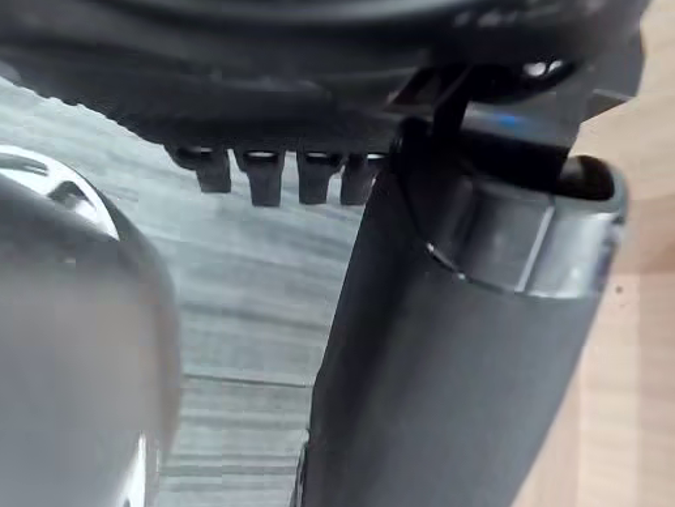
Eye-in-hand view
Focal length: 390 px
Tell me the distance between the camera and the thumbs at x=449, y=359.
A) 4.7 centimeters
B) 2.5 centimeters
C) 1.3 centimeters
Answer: A)
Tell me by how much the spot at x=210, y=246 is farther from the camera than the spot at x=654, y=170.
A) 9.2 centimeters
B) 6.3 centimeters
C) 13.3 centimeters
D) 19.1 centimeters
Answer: C)
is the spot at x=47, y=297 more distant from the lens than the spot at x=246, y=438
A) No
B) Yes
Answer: A)
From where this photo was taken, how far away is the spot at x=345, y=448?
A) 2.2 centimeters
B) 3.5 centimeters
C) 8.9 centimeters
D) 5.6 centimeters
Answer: D)
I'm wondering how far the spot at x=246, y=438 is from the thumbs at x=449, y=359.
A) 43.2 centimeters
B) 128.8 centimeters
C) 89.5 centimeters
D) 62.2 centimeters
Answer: D)
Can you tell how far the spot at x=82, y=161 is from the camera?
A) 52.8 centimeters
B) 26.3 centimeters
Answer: A)
